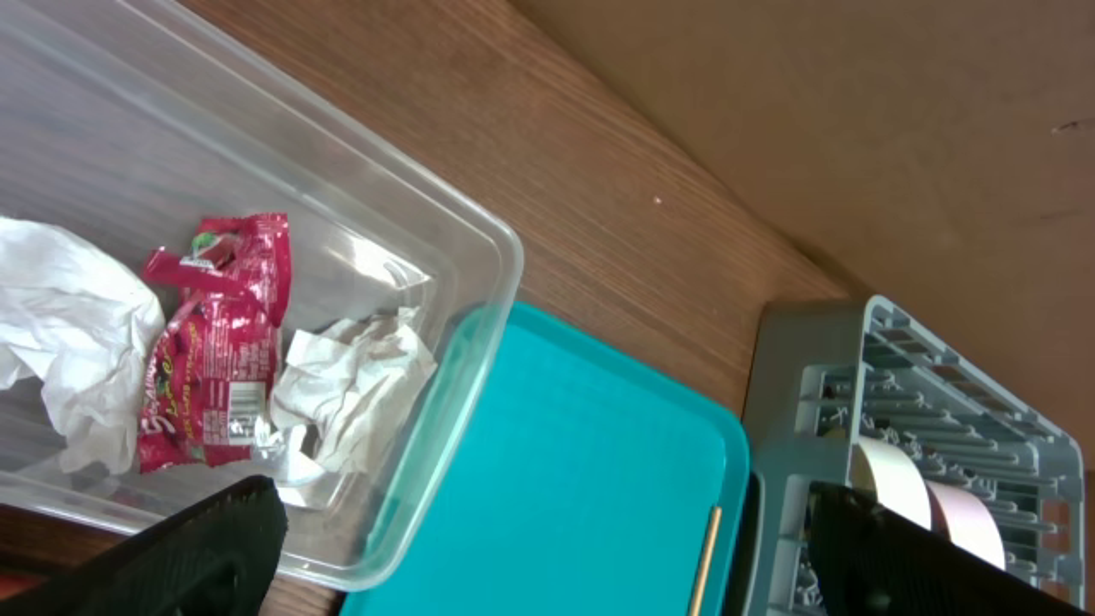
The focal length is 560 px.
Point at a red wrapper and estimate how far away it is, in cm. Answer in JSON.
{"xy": [211, 375], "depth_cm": 28.5}
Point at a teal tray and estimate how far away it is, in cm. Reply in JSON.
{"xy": [599, 462], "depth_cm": 42.7}
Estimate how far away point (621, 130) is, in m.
0.481
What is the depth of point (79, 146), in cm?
28.2
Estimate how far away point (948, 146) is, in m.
0.408
